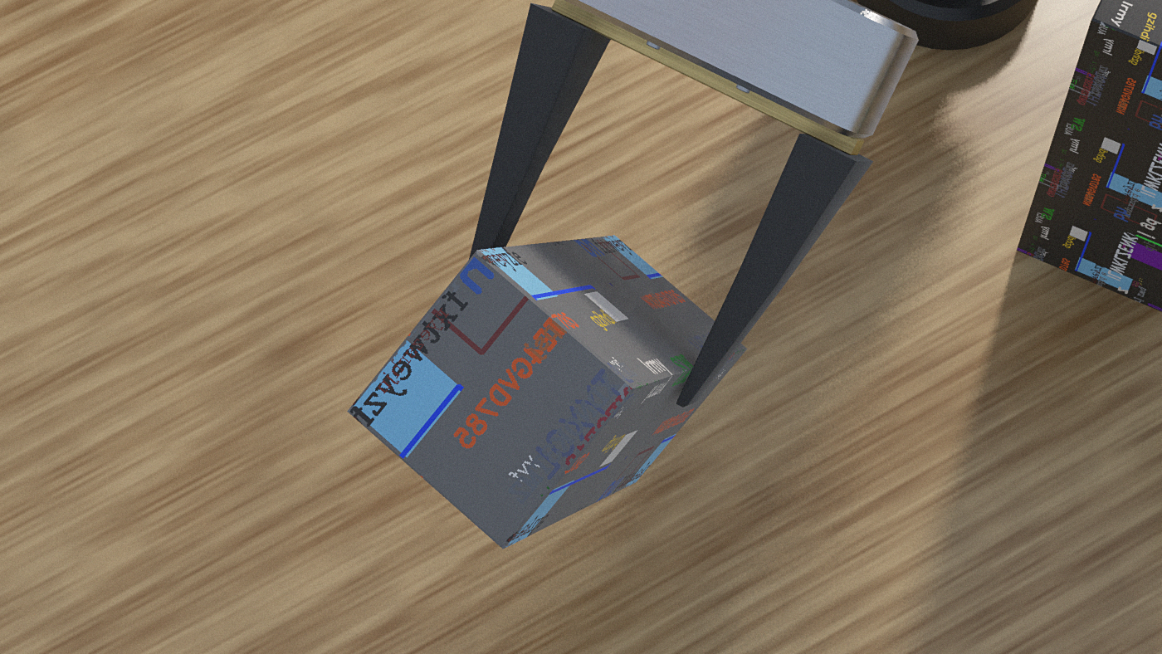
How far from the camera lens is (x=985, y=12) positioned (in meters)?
1.298

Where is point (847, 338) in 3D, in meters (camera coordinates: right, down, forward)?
(0.116, 0.005, 1.272)

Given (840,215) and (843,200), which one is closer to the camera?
(843,200)

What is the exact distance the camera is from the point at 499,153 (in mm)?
1011

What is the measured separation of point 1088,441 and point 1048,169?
0.124 meters

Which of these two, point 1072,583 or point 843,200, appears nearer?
point 843,200

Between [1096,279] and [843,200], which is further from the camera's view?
[1096,279]

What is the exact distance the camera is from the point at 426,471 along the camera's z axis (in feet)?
3.049

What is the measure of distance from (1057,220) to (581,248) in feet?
0.932

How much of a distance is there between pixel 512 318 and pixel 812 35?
0.143 metres

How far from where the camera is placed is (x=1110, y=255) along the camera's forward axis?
125.2cm

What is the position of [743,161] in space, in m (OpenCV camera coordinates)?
(0.072, -0.074, 1.306)

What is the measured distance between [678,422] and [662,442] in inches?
0.46

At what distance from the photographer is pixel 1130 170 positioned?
1181mm

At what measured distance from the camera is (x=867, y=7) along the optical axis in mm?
1325

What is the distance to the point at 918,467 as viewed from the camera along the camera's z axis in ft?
4.098

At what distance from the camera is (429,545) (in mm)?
1236
